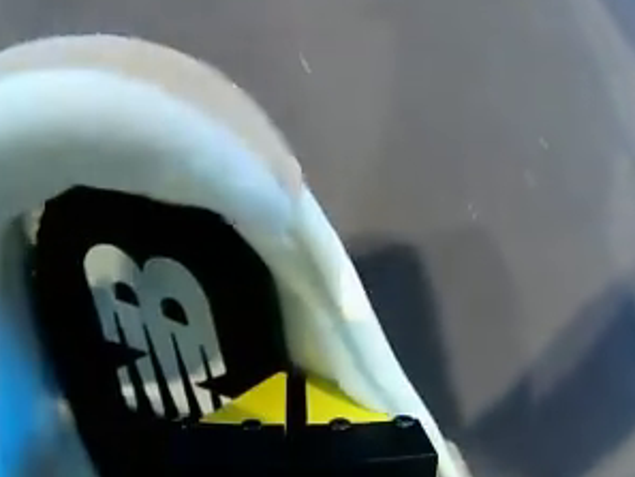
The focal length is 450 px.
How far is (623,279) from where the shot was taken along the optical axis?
20.5 centimetres

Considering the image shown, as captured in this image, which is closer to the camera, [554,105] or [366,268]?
[366,268]

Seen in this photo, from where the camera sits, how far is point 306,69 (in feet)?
0.539

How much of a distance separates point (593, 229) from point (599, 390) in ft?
0.289

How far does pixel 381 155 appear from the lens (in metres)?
0.171

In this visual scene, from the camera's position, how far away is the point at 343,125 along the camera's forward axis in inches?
6.59

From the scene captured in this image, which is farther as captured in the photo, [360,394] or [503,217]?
[503,217]

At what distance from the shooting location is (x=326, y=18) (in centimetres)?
16.6

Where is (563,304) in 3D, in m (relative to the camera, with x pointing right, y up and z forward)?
(0.118, -0.034, 0.193)

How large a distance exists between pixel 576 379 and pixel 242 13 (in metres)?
0.231

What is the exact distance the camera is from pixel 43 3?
13.9 centimetres

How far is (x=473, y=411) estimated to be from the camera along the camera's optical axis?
0.595 feet

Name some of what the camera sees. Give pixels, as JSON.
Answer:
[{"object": "black insole", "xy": [150, 317]}]

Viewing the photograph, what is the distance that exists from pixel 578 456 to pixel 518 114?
18.6cm

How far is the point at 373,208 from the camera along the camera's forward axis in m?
0.170

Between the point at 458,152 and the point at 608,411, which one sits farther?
the point at 608,411

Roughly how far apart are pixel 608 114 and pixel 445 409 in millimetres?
175

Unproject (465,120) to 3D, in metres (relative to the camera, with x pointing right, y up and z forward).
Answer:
(0.063, 0.049, 0.180)
